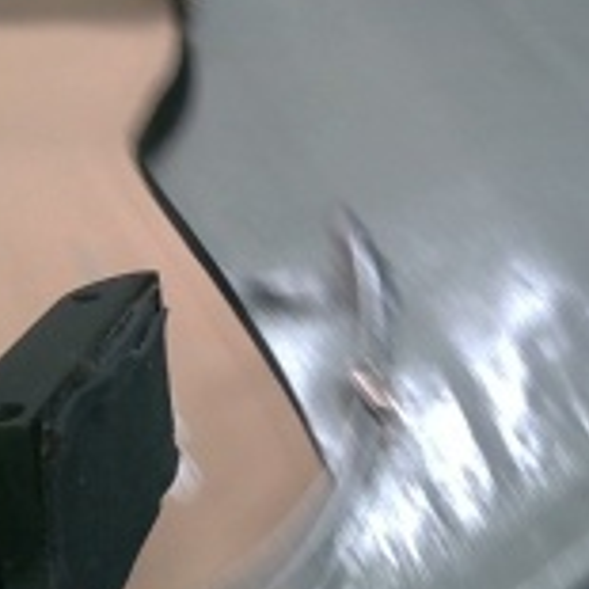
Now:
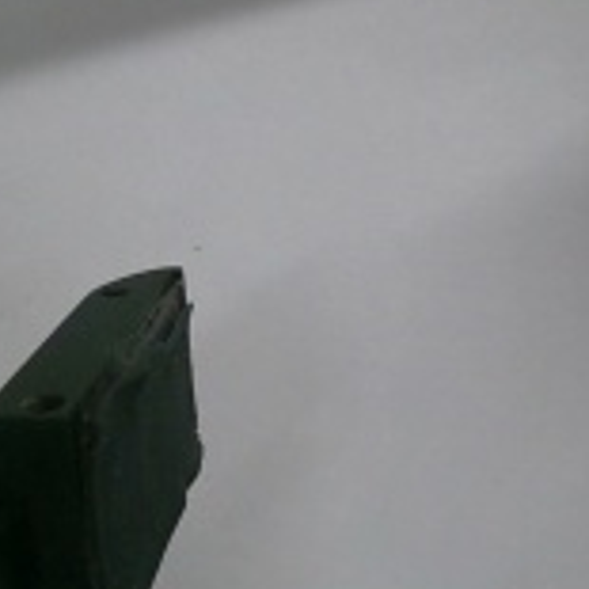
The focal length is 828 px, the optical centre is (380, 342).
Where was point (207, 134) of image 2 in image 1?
out of view
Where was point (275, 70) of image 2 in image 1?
out of view
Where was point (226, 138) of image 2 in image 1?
out of view
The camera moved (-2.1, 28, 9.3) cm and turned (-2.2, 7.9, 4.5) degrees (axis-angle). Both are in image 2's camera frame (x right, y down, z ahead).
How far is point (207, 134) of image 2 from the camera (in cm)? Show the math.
In image 1: out of view, so can't triangulate
Estimated depth ~ 19.7 cm
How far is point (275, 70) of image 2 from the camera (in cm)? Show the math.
In image 1: out of view, so can't triangulate
Estimated depth ~ 21.8 cm
